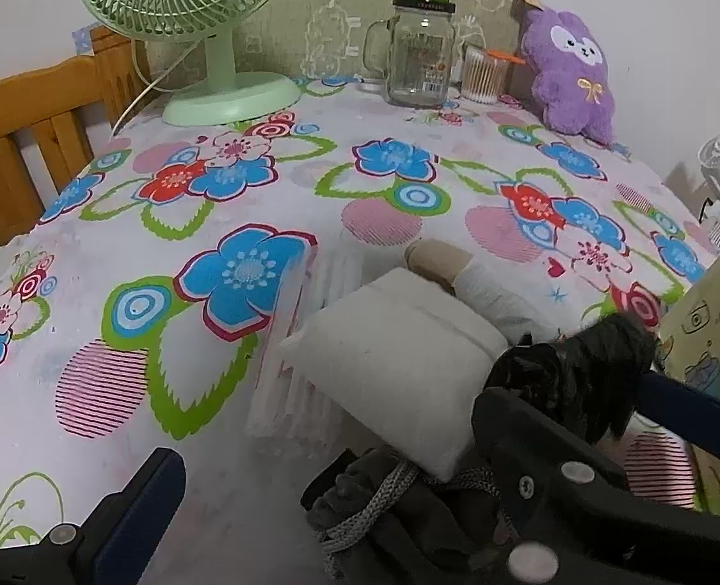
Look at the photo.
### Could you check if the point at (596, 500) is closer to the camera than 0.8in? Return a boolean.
false

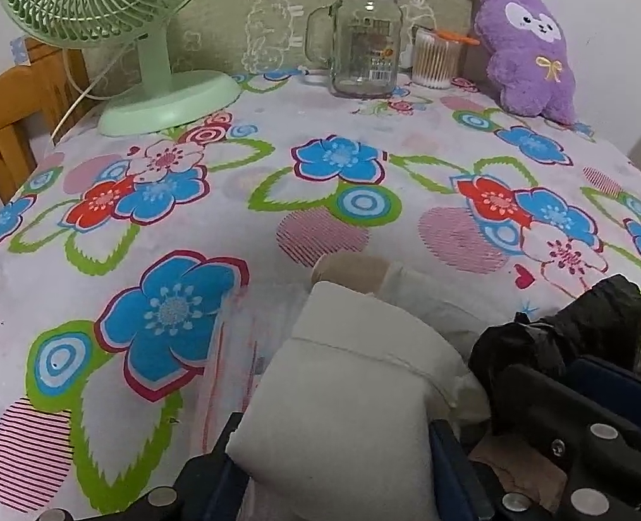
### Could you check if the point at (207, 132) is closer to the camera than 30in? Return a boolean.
true

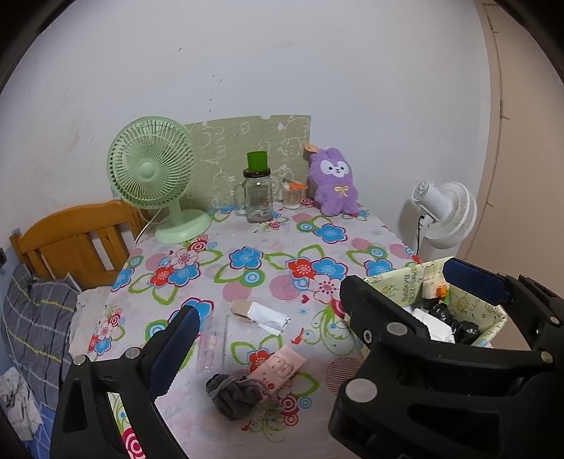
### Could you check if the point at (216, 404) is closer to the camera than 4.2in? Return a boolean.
false

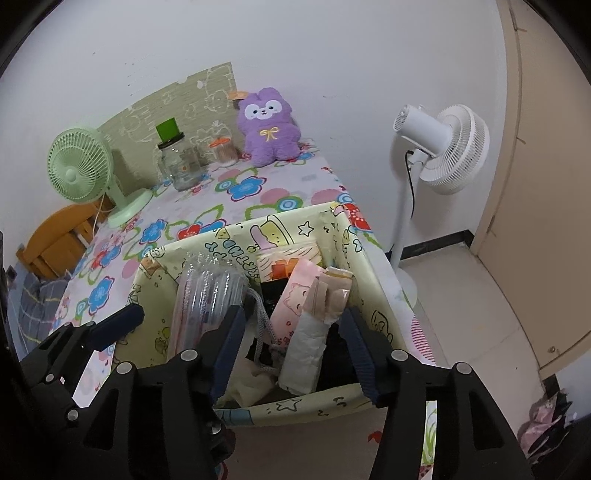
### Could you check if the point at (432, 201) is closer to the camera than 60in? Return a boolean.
true

